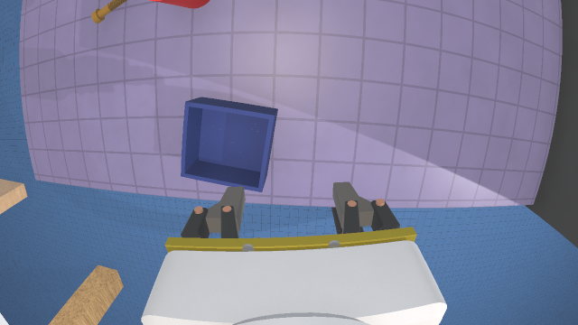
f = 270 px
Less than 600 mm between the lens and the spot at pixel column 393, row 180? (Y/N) Y.
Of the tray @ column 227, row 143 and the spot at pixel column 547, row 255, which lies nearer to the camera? The tray @ column 227, row 143.
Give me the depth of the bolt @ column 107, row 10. 24.6 cm.
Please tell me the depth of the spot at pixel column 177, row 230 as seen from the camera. 113.7 cm.
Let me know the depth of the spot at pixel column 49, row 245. 126.6 cm.
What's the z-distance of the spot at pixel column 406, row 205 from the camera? 33.2 cm.
